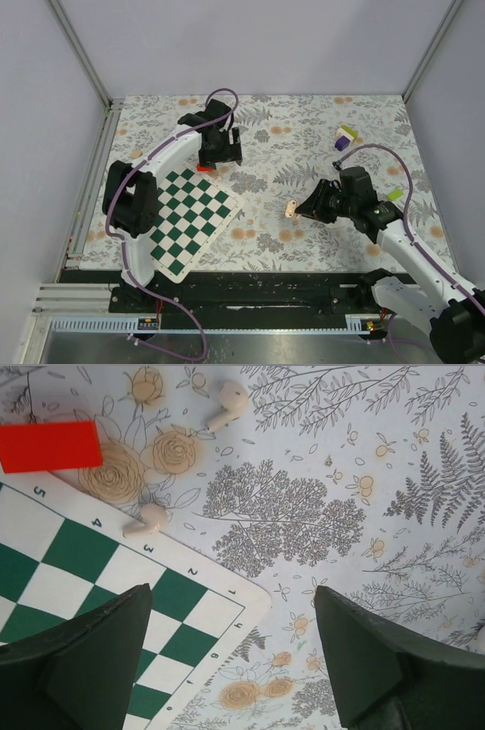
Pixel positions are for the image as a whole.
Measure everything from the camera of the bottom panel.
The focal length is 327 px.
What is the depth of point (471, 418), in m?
0.238
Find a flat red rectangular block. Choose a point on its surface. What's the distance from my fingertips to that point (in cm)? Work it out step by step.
Where the fingertips would meet: at (231, 592), depth ≈ 14.9 cm
Flat red rectangular block: at (46, 446), depth ≈ 17.4 cm
Forward = object depth − fingertip depth = 17.4 − 14.9 = 2.5 cm
Right of the fingertips ≈ -10.0 cm
Down from the fingertips ≈ -7.5 cm
Straight-line distance = √(forward² + right² + down²) = √(2.5² + (-10.0)² + (-7.5)²) = 12.7 cm
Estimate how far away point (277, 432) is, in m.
0.211
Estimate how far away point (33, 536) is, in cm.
20.5
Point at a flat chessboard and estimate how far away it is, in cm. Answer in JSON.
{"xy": [4, 571], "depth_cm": 21.2}
